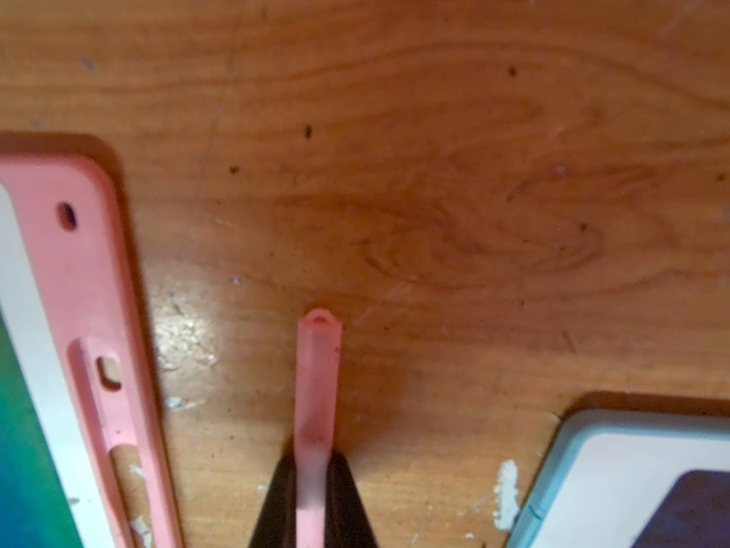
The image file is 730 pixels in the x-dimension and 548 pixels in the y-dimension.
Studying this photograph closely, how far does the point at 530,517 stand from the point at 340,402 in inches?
2.41

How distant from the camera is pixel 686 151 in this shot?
0.073 meters

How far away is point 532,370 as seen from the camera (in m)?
0.090

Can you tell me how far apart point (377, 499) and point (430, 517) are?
0.017 metres

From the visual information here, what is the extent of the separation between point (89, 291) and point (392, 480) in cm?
8.4

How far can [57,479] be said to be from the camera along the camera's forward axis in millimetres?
84

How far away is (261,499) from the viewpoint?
0.098m

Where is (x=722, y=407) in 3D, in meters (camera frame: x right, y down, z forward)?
(0.084, 0.030, 0.101)

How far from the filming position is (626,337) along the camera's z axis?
8.9 cm

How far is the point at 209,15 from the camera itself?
0.054 m

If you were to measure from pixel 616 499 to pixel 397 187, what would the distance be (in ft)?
0.313

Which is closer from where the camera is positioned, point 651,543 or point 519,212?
point 519,212

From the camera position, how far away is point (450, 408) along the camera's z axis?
92mm

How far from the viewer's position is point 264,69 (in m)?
0.058

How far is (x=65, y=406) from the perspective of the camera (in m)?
0.077

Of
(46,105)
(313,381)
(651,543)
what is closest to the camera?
(46,105)

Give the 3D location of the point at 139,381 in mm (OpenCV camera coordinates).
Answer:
(-50, 22, 76)

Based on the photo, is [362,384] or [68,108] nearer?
[68,108]

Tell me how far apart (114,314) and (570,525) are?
0.122m

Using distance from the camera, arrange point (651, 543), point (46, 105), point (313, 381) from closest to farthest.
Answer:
point (46, 105) < point (313, 381) < point (651, 543)

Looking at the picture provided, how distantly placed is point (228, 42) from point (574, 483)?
0.385 ft

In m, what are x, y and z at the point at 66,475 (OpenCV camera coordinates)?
(-0.075, 0.047, 0.084)

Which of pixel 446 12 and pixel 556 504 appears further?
pixel 556 504
